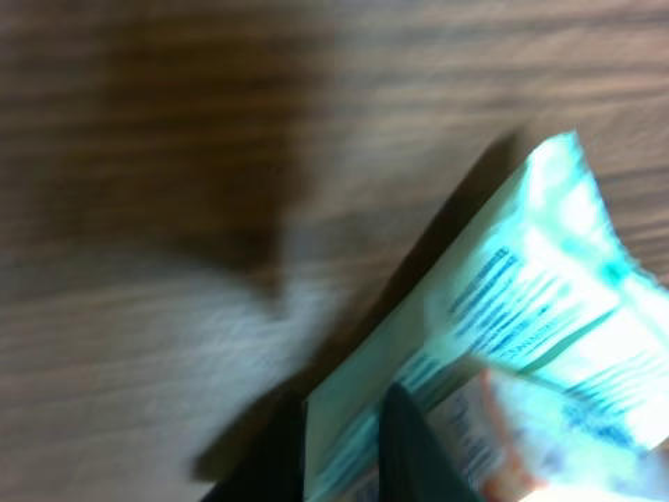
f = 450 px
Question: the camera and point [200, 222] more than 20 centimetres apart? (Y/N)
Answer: N

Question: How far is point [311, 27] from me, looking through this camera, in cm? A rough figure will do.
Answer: Around 8 centimetres.

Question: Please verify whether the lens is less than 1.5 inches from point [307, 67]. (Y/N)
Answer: N

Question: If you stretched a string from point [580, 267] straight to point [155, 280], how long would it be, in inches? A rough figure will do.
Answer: 3 inches or so.

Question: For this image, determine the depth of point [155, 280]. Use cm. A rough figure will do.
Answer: Around 10 centimetres.

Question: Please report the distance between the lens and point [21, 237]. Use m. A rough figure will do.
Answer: Somewhere near 0.09 metres.

